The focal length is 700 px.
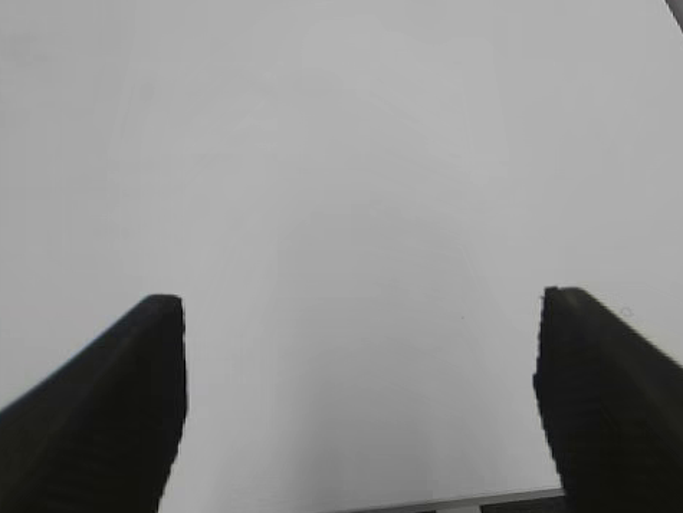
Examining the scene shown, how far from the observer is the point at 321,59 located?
0.471m

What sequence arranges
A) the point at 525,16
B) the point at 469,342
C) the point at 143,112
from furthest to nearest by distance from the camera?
the point at 525,16, the point at 143,112, the point at 469,342

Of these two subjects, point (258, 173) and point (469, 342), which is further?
point (258, 173)

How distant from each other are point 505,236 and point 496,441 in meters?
0.116

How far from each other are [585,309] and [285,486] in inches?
9.82

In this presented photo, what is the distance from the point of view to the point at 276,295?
0.378m

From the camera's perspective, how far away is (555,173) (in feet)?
1.383

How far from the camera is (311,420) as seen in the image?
0.345m

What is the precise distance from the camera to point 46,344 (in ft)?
1.197

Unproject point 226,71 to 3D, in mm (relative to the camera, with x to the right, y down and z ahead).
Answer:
(-76, -123, 464)

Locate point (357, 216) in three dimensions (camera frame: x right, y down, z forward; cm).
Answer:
(0.9, -2.3, 40.4)

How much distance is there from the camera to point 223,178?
1.371 ft

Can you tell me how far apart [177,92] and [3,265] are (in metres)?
0.148

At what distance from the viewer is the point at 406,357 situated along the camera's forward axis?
36.1 cm

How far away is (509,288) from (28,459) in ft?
1.079

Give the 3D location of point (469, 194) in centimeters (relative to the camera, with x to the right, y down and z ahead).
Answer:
(7.6, -3.6, 41.3)

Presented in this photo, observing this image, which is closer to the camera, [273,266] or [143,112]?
[273,266]

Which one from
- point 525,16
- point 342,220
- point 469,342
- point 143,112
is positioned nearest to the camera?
point 469,342

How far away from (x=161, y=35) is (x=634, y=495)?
0.463 meters

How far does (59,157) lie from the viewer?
0.426 m

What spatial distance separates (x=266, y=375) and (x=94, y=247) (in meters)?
0.123

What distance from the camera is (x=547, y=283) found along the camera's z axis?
0.382 meters

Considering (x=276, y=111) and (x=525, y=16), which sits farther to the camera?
(x=525, y=16)
